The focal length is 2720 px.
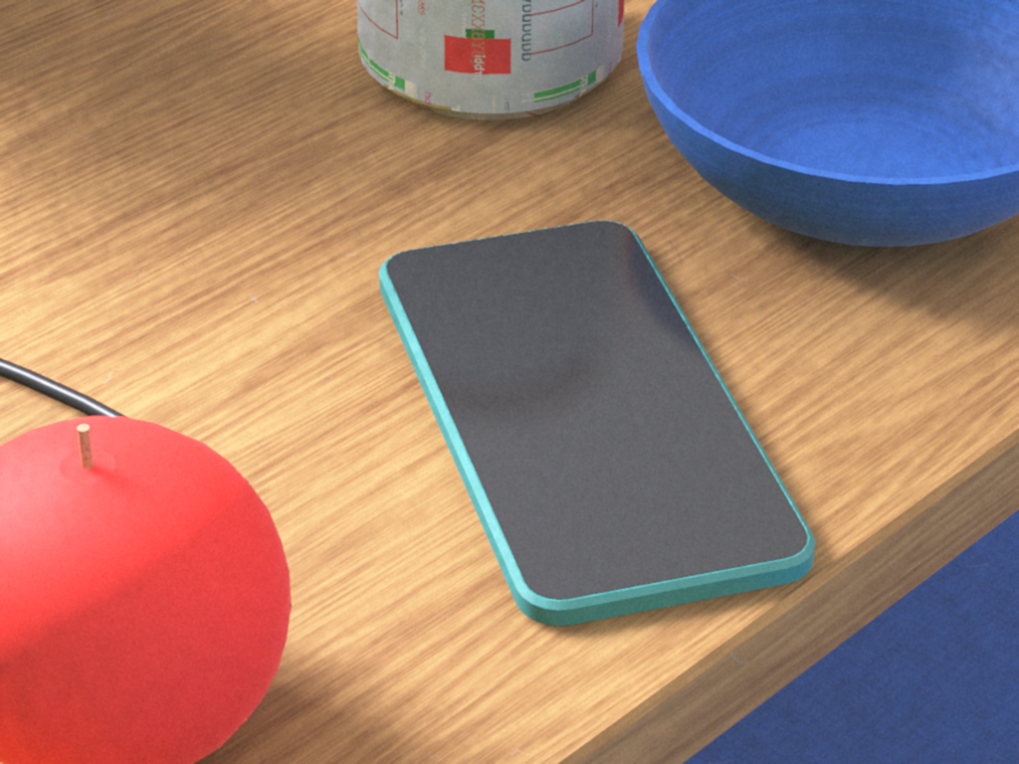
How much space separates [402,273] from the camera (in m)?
0.75

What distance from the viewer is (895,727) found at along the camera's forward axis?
4.916ft

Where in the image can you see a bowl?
[844,110]

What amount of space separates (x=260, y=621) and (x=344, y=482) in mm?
116

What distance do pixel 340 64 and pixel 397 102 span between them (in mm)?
30

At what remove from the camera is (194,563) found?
566mm

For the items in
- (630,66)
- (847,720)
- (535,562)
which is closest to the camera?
(535,562)

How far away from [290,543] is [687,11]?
231mm

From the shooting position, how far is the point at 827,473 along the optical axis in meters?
0.70

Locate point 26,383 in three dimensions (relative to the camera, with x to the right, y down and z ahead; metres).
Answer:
(-0.128, 0.000, 0.720)

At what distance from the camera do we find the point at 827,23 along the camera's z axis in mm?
836

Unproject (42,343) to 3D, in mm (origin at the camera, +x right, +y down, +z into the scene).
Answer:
(-127, -10, 738)

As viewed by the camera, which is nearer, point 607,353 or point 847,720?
point 607,353

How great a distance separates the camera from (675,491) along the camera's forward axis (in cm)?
67.6

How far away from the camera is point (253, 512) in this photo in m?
0.59

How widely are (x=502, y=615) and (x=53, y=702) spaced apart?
0.13 meters

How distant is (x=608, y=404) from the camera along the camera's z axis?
70.5 centimetres

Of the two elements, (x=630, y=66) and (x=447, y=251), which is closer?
(x=447, y=251)
